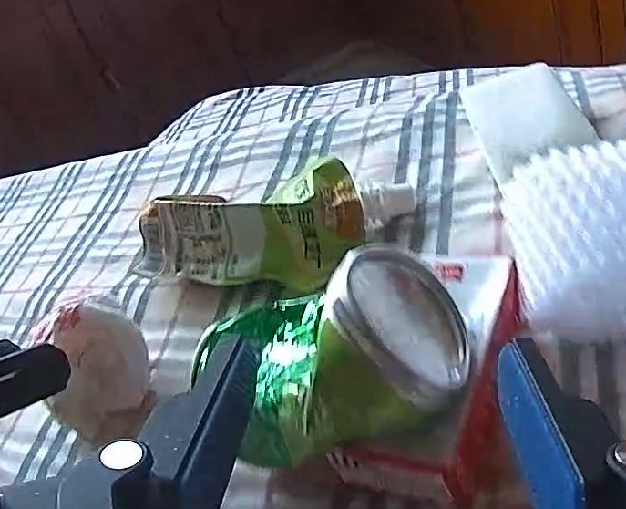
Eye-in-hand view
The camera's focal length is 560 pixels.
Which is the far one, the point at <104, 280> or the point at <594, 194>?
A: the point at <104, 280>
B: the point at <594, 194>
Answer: A
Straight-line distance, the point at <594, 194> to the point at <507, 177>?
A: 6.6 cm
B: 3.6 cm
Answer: A
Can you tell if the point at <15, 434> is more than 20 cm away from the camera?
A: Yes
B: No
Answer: A
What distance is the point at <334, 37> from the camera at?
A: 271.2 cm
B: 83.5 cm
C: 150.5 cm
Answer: C
